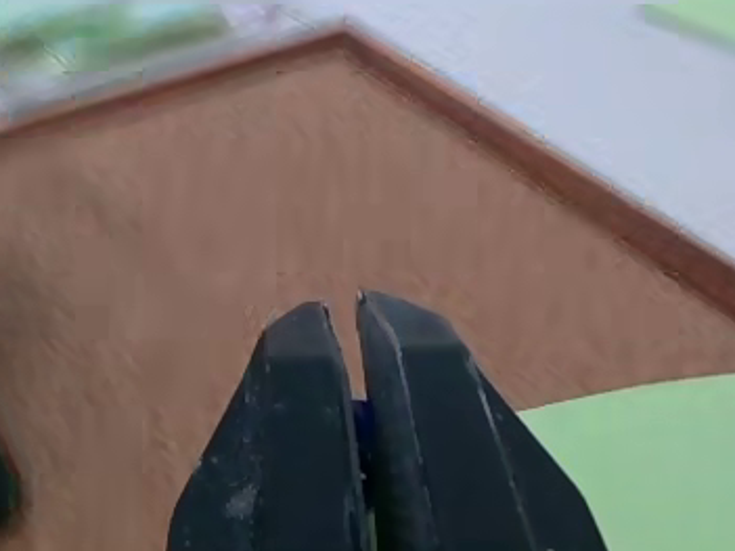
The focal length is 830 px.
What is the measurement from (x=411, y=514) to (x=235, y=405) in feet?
0.062

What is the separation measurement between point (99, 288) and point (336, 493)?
0.175 meters

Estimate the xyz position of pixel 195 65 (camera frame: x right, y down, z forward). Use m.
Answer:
(-0.069, -0.083, 0.320)

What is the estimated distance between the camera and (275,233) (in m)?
0.247

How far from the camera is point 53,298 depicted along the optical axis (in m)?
0.218

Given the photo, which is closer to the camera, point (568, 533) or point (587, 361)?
point (568, 533)

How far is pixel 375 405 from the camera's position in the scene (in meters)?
0.079

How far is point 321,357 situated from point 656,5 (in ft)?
1.284

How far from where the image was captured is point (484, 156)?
287 mm

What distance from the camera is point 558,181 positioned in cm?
27.7

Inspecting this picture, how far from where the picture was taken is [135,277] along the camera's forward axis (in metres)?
0.227

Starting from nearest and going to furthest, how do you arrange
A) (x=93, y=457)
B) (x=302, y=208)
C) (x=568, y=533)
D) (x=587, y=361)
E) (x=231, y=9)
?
(x=568, y=533)
(x=93, y=457)
(x=587, y=361)
(x=302, y=208)
(x=231, y=9)

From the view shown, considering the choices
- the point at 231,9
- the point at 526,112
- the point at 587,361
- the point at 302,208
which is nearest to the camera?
the point at 587,361

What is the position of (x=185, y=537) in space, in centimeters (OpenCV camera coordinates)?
(-1.4, 2.0, 6.3)

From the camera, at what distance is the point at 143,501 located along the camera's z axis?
0.567 feet

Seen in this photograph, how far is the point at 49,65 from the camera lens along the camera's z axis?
0.328 metres

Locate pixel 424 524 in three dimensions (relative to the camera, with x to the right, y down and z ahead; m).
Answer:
(0.004, 0.019, 0.064)

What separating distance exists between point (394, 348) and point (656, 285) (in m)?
0.178

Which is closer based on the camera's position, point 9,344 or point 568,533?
point 568,533

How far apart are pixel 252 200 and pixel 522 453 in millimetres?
197

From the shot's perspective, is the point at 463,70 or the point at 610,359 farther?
the point at 463,70

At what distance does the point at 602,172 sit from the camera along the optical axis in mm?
295

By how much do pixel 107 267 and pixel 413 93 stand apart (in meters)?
0.145
